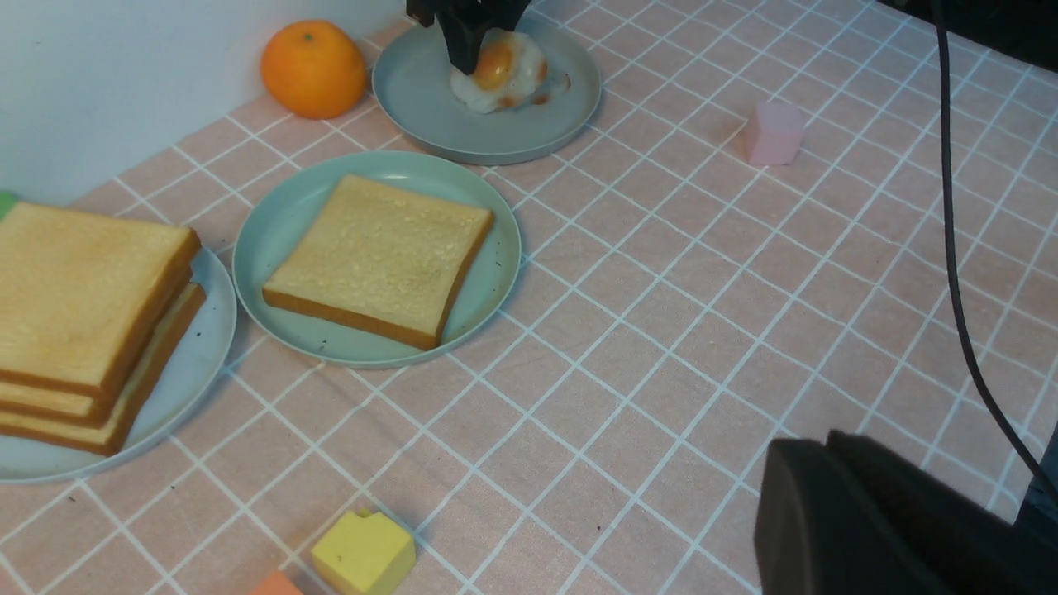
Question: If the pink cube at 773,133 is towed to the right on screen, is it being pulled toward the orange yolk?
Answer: No.

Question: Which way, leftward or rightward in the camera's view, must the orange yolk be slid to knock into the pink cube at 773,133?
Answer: Rightward.

